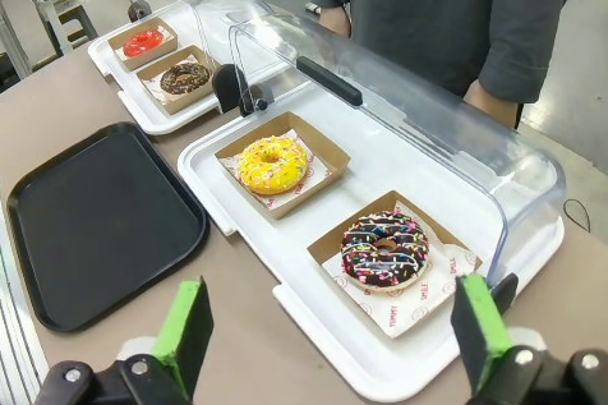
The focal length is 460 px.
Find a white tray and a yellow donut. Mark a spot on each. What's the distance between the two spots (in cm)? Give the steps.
White tray: at (385, 368), depth ≈ 40.1 cm
Yellow donut: at (275, 161), depth ≈ 60.0 cm
Difference in the image plane ≈ 22.5 cm
Depth difference = 60.0 − 40.1 = 19.9 cm
Total distance = √(difference in the image plane² + depth difference²) = √(22.5² + 19.9²) = 30.0 cm
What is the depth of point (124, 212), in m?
0.610
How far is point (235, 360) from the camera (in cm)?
43.8
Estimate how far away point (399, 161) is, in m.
0.611
